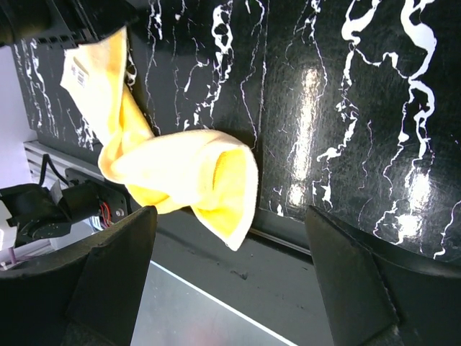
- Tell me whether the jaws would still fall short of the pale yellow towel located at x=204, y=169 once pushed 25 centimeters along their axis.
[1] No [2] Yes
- 1
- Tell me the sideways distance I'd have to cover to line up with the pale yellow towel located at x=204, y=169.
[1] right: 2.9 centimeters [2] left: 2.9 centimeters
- 2
